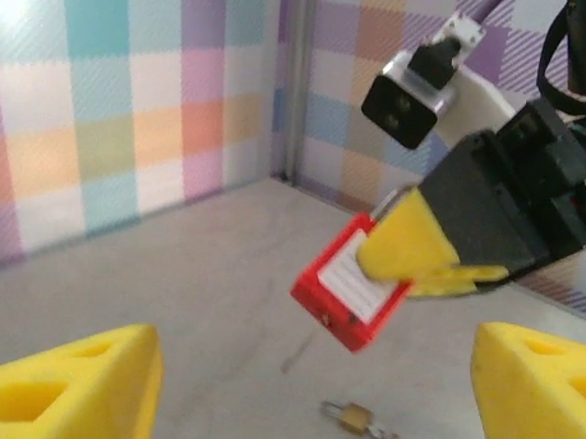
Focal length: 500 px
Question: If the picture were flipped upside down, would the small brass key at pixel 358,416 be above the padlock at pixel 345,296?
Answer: yes

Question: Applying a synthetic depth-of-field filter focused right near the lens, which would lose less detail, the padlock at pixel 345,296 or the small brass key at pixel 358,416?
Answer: the padlock

